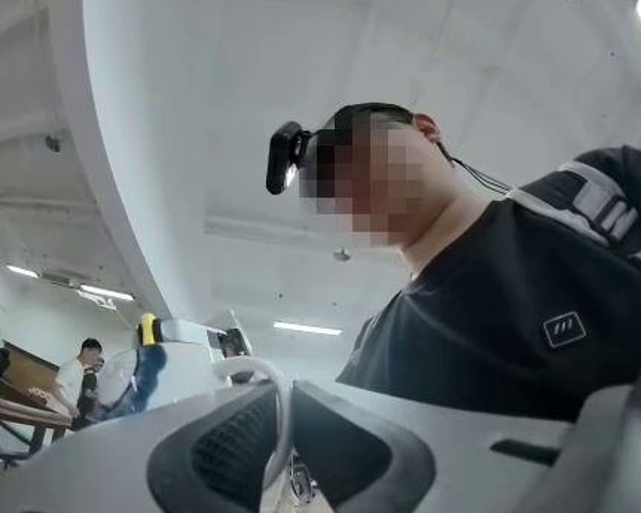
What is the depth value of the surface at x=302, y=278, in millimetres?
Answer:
Roughly 3675 millimetres.
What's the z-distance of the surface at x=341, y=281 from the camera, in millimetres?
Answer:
Somewhere near 3719 millimetres.
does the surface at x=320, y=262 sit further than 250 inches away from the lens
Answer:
no
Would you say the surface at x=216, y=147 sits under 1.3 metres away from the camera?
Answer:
no
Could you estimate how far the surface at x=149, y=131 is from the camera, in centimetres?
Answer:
The camera is 112.3 centimetres from the surface at x=149, y=131.
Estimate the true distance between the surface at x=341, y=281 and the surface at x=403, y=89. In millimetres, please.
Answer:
About 2760 millimetres.
